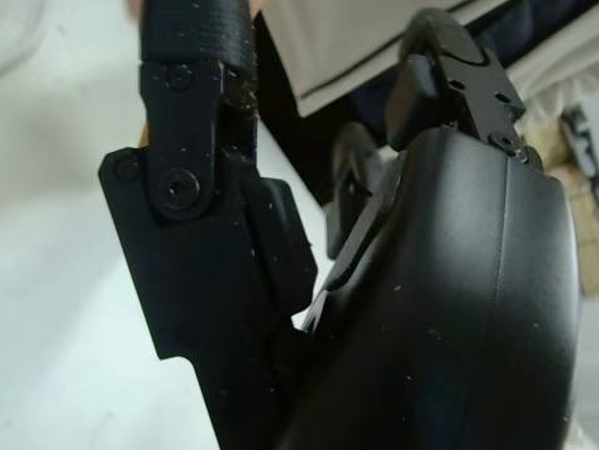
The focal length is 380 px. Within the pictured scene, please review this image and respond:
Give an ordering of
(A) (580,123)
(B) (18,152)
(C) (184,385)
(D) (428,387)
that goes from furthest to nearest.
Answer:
(A) (580,123), (C) (184,385), (B) (18,152), (D) (428,387)

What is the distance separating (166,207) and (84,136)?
0.823 feet

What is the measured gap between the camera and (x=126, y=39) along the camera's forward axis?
1.125ft

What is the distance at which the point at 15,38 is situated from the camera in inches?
10.06

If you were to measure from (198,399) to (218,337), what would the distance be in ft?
0.836

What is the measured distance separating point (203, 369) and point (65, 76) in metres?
0.292

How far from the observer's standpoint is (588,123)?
7.394ft

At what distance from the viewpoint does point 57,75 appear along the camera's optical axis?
0.904ft

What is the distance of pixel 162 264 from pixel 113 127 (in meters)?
0.272

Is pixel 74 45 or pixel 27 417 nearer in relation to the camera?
pixel 27 417

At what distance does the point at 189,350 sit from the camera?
0.074 metres

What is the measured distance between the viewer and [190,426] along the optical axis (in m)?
0.282

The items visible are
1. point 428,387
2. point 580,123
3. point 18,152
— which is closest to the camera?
point 428,387

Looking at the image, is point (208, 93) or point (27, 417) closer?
point (208, 93)

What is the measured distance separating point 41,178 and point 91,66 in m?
0.114

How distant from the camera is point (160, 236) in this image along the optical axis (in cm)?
7.5

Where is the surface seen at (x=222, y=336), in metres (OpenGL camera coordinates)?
(-0.015, -0.021, -0.074)

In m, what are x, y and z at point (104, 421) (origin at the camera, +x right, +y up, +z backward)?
(-0.116, -0.117, -0.231)

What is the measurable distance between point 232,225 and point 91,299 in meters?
0.217

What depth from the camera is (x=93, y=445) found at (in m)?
0.222

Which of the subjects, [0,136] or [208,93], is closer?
[208,93]

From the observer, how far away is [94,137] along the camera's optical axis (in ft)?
0.940

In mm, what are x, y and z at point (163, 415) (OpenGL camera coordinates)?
(-93, -130, -266)
